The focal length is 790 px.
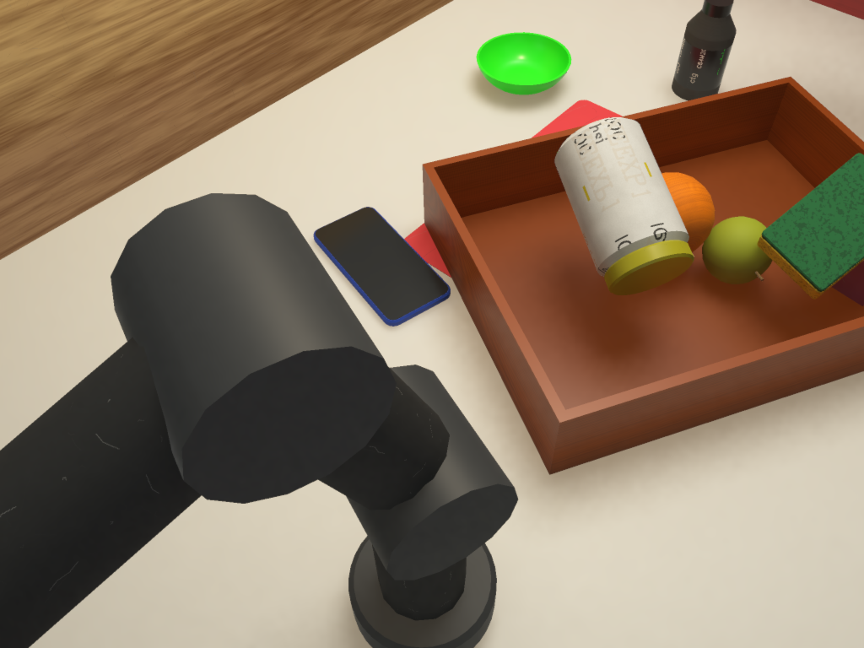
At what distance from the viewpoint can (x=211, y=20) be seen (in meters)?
0.957

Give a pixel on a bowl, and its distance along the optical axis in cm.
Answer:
[523, 62], 96.4 cm

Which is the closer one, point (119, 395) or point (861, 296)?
point (119, 395)

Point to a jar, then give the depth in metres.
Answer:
(623, 206), 0.620 metres

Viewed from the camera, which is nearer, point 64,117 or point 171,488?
point 171,488

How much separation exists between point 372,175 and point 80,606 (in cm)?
49.4

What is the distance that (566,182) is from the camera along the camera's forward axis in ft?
2.180

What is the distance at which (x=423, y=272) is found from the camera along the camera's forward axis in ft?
2.434

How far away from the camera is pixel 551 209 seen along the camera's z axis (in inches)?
31.52

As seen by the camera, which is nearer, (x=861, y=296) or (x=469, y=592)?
(x=469, y=592)

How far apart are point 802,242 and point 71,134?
76.9cm

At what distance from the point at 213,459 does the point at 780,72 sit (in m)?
0.919

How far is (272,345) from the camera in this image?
23.9 cm

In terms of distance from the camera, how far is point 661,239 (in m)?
0.613

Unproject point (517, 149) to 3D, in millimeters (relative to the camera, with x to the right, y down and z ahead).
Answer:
(81, -165, 753)

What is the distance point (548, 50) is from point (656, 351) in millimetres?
447

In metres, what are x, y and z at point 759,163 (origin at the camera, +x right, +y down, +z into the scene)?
(0.347, -0.170, 0.841)

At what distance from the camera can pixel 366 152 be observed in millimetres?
869

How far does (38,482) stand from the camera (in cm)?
25.3
